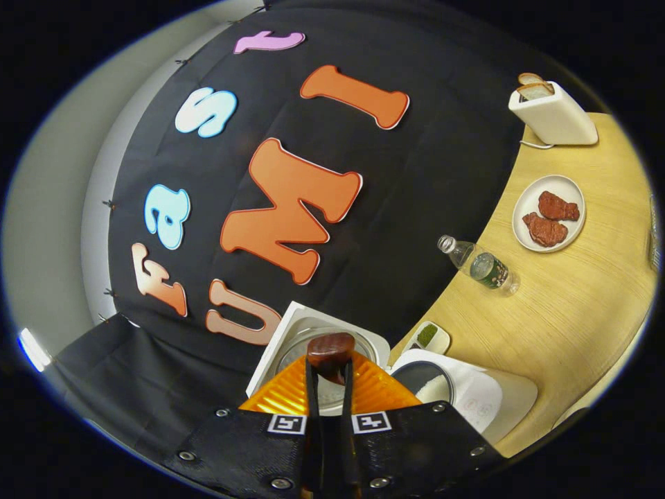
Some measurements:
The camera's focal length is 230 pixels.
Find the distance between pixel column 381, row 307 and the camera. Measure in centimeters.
65.9 centimeters.
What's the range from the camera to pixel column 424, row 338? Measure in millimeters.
563 millimeters.
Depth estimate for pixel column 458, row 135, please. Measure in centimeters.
47.7 centimeters.
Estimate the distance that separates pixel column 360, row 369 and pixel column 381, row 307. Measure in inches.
22.9 inches.
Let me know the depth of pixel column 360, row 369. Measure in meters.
0.108 meters.
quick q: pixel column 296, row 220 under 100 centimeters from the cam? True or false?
True.
